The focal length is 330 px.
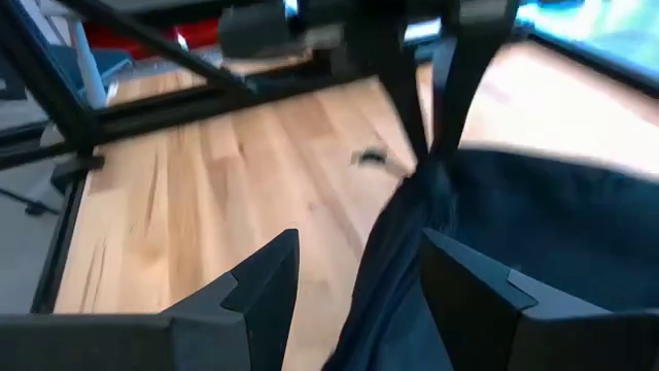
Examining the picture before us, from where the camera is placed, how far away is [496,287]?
67 millimetres

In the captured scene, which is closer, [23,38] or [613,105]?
[23,38]

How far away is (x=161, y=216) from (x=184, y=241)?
0.166 feet

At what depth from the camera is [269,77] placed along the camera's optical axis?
0.507 metres

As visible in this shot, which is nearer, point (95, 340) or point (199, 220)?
point (95, 340)

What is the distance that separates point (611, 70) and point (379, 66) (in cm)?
53.5

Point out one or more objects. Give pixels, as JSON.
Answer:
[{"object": "fabric ridge", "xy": [386, 277]}, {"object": "strap", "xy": [407, 206]}]

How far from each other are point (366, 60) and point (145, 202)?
32.9cm

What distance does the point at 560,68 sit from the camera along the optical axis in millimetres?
523

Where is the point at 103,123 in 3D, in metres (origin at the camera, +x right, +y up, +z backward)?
(-0.315, 0.089, -0.460)

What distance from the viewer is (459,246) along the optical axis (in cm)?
9.0

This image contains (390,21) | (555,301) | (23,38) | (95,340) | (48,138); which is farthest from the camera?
(48,138)

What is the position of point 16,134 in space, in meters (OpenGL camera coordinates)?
(-0.412, 0.069, -0.435)

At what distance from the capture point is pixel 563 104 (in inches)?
17.73

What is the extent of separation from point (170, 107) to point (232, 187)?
7.66 inches

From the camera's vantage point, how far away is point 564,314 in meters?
0.056

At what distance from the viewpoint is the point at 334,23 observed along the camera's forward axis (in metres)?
0.144

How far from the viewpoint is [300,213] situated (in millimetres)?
356
